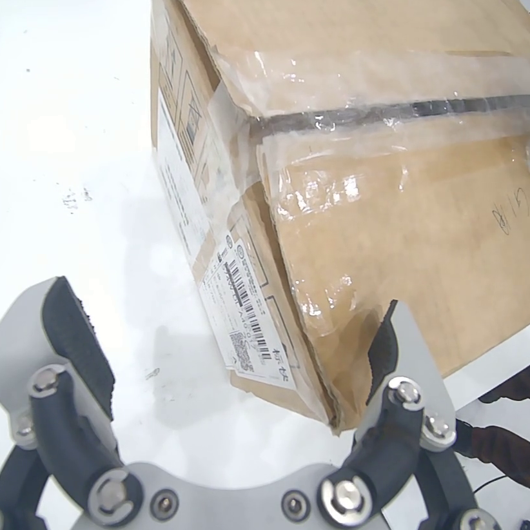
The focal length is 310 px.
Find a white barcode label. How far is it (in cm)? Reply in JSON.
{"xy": [245, 331], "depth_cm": 18.6}
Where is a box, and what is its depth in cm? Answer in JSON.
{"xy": [360, 139], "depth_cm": 13.4}
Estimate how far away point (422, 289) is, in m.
0.137
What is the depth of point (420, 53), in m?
0.158
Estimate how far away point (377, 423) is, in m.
0.075
